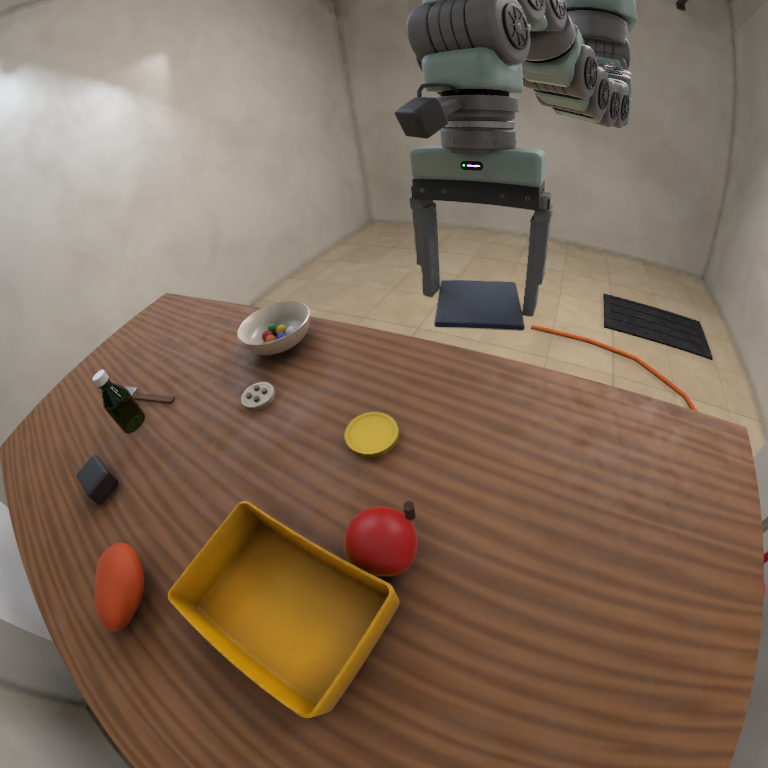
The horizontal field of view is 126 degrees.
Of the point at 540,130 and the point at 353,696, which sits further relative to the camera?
the point at 540,130

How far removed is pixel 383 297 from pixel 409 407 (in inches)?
77.12

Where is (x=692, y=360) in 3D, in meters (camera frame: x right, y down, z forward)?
(1.858, -0.142, 1.523)

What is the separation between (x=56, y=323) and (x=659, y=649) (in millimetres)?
2432

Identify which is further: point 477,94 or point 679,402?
point 679,402

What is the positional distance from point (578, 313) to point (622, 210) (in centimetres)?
139.4

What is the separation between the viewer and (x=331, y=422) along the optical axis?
0.51m

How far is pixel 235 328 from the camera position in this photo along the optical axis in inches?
29.81

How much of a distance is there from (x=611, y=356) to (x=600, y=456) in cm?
160.5

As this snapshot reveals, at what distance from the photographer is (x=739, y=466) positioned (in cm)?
31.9

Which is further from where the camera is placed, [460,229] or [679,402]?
[460,229]

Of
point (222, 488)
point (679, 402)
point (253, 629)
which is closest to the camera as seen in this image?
point (253, 629)

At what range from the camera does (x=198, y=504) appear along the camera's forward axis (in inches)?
16.70

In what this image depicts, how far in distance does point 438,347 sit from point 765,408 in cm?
208.6

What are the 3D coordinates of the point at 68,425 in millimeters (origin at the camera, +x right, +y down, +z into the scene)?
(-758, 100, 594)

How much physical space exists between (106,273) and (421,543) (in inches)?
85.40

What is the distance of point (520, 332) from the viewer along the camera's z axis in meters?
1.89

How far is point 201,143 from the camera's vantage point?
1.73m

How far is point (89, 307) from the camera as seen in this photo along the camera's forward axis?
1466 millimetres

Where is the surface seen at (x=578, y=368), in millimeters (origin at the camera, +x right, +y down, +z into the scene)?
(1010, -80, 1621)

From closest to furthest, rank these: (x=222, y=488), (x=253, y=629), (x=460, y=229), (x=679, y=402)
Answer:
(x=253, y=629)
(x=222, y=488)
(x=679, y=402)
(x=460, y=229)

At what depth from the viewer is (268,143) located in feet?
7.20

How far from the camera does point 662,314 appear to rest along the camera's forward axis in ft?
6.06
